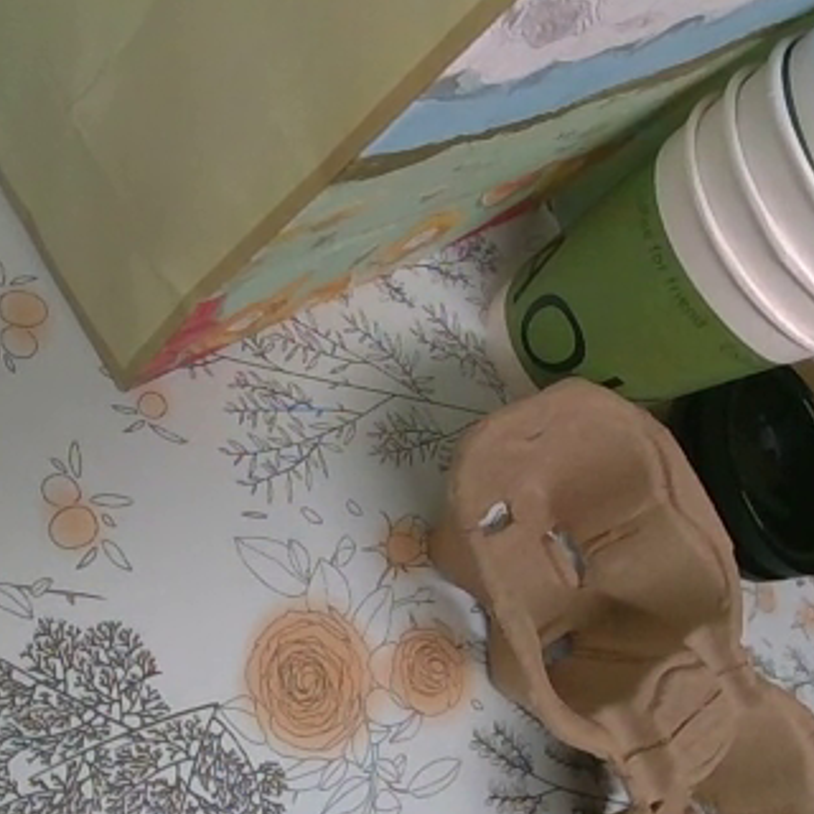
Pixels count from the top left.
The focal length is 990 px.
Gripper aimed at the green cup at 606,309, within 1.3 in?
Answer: Nope.
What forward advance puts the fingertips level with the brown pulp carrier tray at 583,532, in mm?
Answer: 221 mm.
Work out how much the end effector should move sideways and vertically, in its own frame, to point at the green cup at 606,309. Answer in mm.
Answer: Right 63 mm, down 38 mm.
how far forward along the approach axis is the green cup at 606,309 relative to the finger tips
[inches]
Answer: 8.9 in.
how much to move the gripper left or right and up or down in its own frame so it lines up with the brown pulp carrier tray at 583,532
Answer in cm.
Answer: Right 6.2 cm, down 11.8 cm.
